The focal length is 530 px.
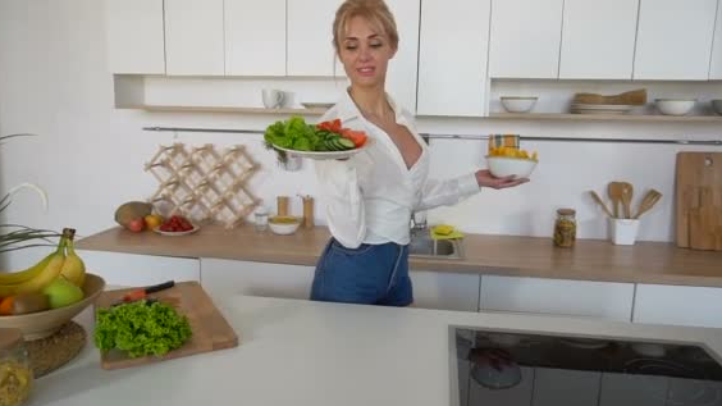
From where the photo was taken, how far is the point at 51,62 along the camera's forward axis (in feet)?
8.22

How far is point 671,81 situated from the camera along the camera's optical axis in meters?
2.08

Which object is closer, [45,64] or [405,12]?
[405,12]

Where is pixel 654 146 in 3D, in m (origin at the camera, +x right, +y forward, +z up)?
(1.21, 2.22, 0.23)

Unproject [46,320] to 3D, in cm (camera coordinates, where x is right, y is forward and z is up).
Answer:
(-51, 87, -19)

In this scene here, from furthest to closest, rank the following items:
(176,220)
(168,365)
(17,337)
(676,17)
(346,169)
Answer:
(176,220) → (676,17) → (346,169) → (168,365) → (17,337)

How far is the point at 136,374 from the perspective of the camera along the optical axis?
0.87 meters

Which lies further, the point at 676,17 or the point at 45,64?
the point at 45,64

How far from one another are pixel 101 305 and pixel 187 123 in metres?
1.52

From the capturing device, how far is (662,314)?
179 centimetres

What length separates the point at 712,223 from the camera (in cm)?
212

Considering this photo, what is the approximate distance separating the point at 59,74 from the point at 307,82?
47.4 inches

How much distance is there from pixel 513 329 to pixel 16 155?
256 cm

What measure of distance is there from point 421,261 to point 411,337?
82cm

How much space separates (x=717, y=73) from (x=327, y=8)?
1.42 metres

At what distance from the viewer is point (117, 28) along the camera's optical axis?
2147mm

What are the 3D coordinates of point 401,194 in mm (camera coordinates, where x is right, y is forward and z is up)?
(103, 1370, 23)

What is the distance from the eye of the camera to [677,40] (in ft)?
6.17

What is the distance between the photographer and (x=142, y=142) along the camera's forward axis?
8.28ft

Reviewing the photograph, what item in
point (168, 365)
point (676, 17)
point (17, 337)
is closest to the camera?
point (17, 337)

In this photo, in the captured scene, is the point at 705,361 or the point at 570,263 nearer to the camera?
the point at 705,361

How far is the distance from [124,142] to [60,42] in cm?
54

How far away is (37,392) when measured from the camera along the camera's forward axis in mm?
807
